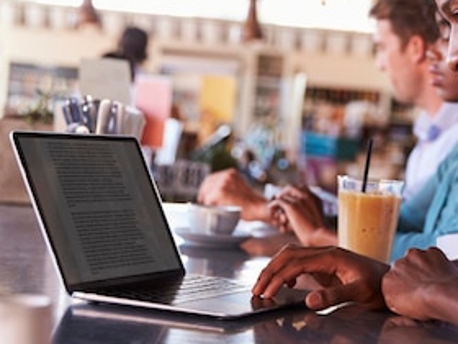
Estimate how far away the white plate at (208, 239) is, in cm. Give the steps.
Endpoints: (173, 231), (251, 238)
Physical size ≈ 16.7 cm
Size in pixels = √((251 - 173)² + (238 - 231)²) = 78 px
Focal length ≈ 1250 px
Depth = focal length × physical size / size in pixels = 1250 × 16.7 / 78 = 267.6 cm
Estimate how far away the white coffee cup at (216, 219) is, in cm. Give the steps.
Endpoints: (186, 216), (239, 219)
Physical size ≈ 11.4 cm
Size in pixels = √((239 - 186)² + (219 - 216)²) = 53 px
Depth = focal length × physical size / size in pixels = 1250 × 11.4 / 53 = 268.9 cm
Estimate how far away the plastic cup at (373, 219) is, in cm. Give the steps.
Endpoints: (370, 178), (369, 258)
Physical size ≈ 15.3 cm
Size in pixels = √((370 - 369)² + (258 - 178)²) = 80 px
Depth = focal length × physical size / size in pixels = 1250 × 15.3 / 80 = 239.1 cm
